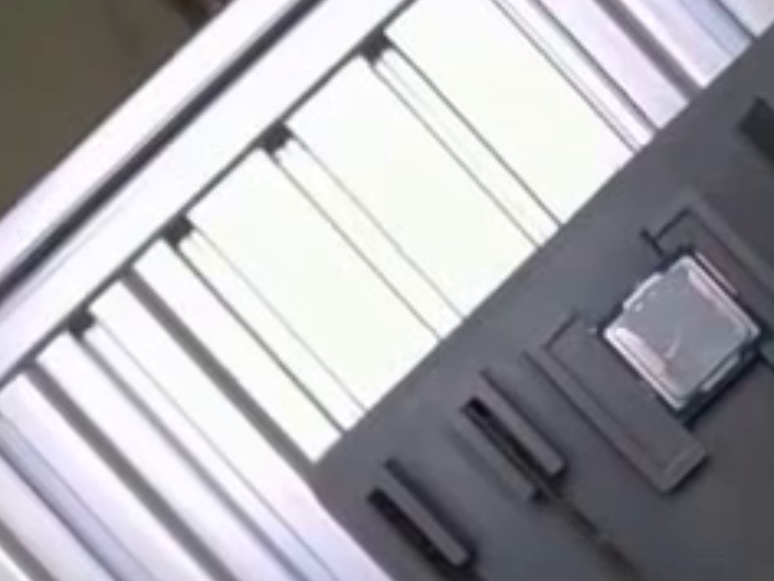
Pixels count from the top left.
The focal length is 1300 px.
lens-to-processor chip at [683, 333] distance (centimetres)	36
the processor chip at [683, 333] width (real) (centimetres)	4
